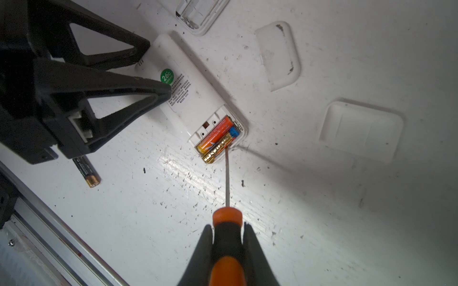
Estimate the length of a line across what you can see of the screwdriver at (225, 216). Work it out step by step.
Real size: about 1.6 cm
Endpoints: (212, 216), (242, 216)
Size in pixels = 242 - 212 = 30 px
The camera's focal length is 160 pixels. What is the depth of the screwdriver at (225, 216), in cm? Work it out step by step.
Distance from the camera = focal length * real size / size in pixels = 160 * 1.6 / 30 = 8.5 cm
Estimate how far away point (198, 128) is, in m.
0.15
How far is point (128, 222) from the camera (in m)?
0.20
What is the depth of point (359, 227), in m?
0.14
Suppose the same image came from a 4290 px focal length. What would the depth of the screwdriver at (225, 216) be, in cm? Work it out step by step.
Distance from the camera = focal length * real size / size in pixels = 4290 * 1.6 / 30 = 228.8 cm
